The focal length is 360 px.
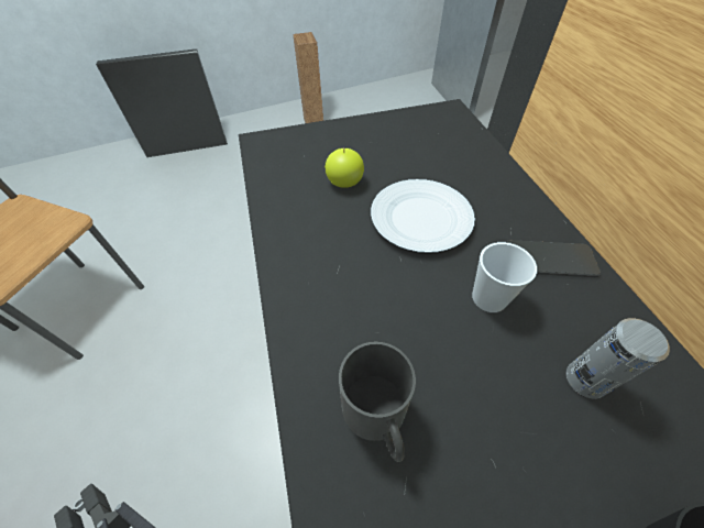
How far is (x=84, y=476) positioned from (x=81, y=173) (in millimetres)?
1857

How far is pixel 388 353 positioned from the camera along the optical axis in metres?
0.440

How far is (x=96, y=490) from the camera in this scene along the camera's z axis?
322mm

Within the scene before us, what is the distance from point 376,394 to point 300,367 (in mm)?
116

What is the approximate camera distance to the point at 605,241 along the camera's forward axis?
0.915 meters

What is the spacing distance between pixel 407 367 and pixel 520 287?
0.210 meters

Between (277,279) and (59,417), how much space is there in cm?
137.0

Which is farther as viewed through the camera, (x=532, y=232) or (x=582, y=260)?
(x=532, y=232)

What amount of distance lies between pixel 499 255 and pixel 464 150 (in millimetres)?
382

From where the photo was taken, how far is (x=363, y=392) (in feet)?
1.630

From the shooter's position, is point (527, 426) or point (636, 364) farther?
point (527, 426)

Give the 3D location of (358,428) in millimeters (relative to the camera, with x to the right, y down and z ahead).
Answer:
(7, 199, 436)

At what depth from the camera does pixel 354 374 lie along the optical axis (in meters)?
0.481

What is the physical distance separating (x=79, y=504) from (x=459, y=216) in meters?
0.660

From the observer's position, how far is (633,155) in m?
0.797

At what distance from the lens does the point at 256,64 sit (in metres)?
2.520

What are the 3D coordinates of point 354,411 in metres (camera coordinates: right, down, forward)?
(0.003, 0.160, 0.390)

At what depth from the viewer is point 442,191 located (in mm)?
732

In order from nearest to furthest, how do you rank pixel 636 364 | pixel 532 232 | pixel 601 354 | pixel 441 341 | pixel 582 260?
pixel 636 364 → pixel 601 354 → pixel 441 341 → pixel 582 260 → pixel 532 232

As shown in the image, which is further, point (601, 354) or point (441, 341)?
point (441, 341)

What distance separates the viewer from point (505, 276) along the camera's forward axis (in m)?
0.578

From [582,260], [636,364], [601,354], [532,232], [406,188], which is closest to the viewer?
[636,364]

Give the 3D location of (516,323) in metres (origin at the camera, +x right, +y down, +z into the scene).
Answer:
(0.257, 0.094, 0.562)
